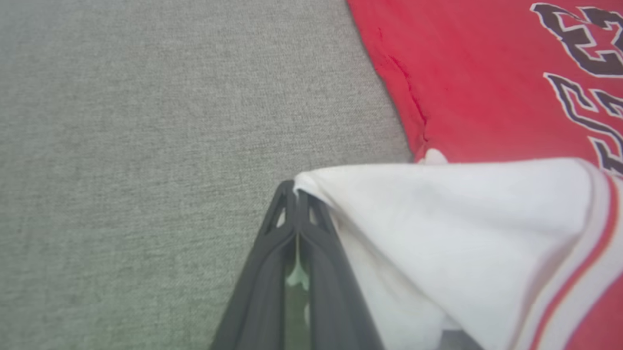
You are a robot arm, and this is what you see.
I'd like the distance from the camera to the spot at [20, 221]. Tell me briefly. 11 cm.
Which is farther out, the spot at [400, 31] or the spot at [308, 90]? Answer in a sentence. That's the spot at [400, 31].
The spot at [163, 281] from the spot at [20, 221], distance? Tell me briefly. About 7 cm, straight-line.
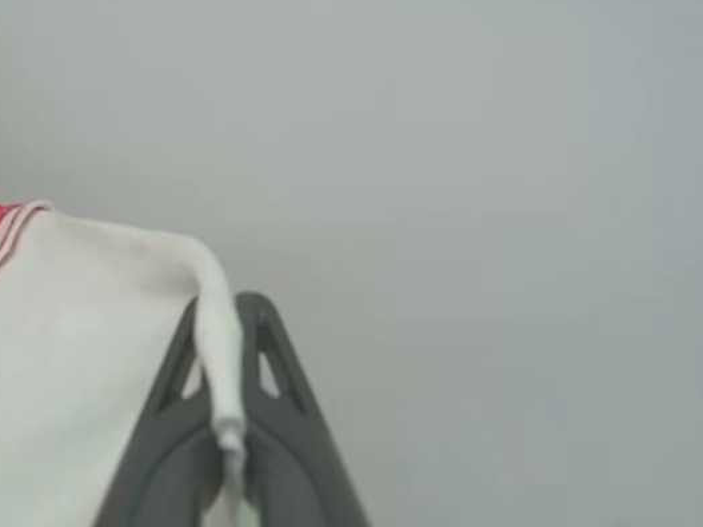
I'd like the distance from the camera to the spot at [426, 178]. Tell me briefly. 40 cm.
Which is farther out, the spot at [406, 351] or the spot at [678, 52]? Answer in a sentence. That's the spot at [406, 351].
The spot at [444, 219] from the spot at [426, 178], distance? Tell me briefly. About 3 cm, straight-line.
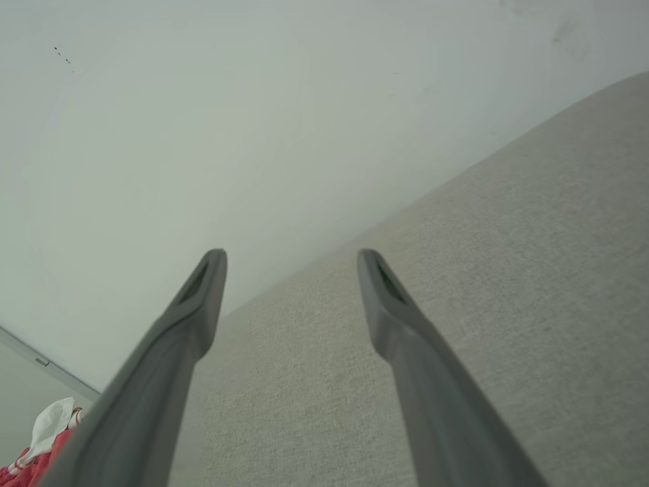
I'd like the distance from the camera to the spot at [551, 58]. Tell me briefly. 54 cm.
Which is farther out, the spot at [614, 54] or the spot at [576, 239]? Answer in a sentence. That's the spot at [614, 54].
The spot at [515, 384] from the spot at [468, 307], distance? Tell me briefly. About 7 cm, straight-line.
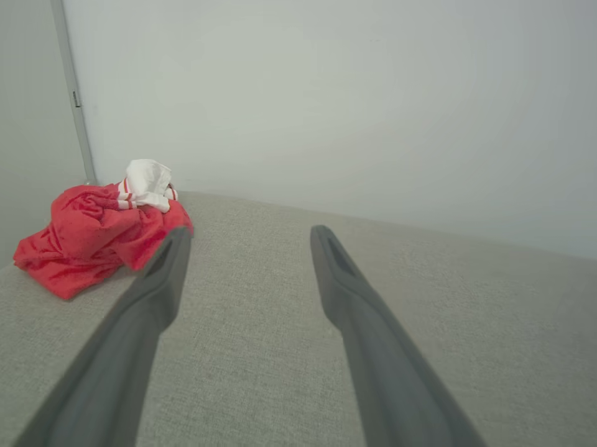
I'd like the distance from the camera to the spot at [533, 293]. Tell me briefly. 37 cm.
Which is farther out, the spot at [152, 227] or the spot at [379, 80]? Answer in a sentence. That's the spot at [379, 80].
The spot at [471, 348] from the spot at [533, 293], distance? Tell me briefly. About 14 cm, straight-line.
